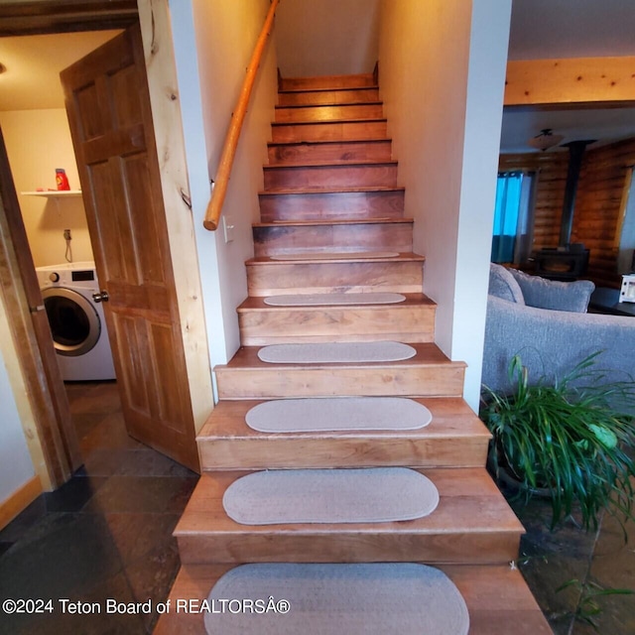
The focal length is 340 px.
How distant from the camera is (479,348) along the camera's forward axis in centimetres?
153

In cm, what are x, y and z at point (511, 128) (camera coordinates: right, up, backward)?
(265, 259, -464)

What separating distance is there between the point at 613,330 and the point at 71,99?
3001mm

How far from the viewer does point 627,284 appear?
3.04m

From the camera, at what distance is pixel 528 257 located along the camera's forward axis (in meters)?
6.42

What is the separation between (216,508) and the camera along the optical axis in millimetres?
1167

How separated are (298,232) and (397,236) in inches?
25.8

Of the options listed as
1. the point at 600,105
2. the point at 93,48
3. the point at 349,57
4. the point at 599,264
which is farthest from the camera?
the point at 599,264

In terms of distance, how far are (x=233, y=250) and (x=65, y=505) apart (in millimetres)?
1475

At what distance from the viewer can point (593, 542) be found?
1379 millimetres

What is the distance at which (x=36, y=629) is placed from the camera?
1.12 meters

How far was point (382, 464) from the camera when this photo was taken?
4.30ft

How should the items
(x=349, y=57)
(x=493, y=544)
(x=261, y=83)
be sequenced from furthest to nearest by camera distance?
1. (x=349, y=57)
2. (x=261, y=83)
3. (x=493, y=544)

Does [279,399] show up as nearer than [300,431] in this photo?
No

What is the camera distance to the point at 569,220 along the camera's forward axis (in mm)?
5879

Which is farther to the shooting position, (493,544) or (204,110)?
(204,110)

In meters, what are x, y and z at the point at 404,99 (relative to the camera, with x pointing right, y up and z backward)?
(0.59, 1.47, -2.29)

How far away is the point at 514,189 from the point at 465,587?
6937mm

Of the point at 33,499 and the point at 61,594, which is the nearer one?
the point at 61,594

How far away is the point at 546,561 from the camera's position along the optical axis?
51.4 inches

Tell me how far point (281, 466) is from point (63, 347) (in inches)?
95.8

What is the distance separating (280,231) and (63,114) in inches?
93.0

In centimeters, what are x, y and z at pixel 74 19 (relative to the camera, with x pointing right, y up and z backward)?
(-95, 116, -133)
